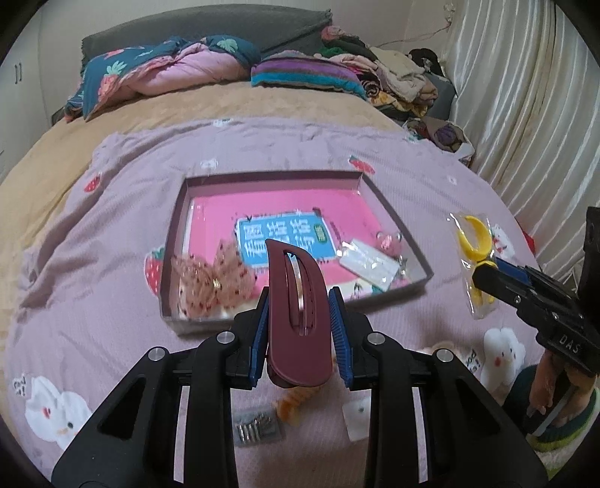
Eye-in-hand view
- Which sits further from the lens, the open box at (394, 214) or the white card at (369, 262)?
- The open box is the farther one.
- If I'm looking through this camera, how far away is the lilac strawberry-print blanket at (112, 233)?
- Its depth is about 0.251 m.
- How far away from the viewer does pixel (226, 154) sit?
- Pixel (226, 154) sits about 0.422 m away.
- Is the maroon hair clip at (297, 315) farther from the camera than the orange clip at (296, 404)? Yes or no?
- no
- Find the depth of the small pink trinket at (386, 240).
- Maybe 0.287 m.
